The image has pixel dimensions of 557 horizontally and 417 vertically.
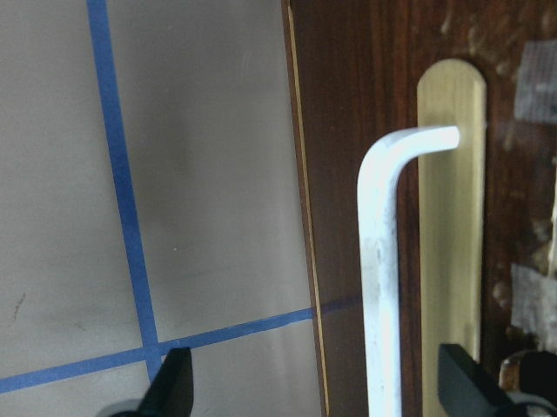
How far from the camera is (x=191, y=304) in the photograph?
281mm

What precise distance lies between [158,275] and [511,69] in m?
0.230

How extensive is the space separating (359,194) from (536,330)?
0.065m

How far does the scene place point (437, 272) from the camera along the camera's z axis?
0.151 m

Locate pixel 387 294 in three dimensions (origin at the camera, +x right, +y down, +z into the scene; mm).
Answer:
(36, 28, 137)

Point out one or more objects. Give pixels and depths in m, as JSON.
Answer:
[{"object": "closed dark-brown wooden drawer", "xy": [348, 104], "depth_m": 0.203}]

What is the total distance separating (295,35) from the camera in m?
0.253

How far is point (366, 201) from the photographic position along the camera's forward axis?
0.131 m

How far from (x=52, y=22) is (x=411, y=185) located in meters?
0.210

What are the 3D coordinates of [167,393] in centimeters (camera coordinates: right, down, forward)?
(-3.2, 5.3, 11.5)

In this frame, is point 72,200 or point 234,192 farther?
point 234,192

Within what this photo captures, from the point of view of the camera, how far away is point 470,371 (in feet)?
0.402

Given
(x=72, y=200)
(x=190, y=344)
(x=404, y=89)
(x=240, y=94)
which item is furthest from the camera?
(x=190, y=344)

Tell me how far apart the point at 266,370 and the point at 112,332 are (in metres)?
0.118

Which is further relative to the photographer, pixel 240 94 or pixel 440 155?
pixel 240 94

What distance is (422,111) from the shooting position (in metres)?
0.144

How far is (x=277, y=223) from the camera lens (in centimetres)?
29.0

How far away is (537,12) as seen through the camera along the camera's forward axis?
10.1 cm
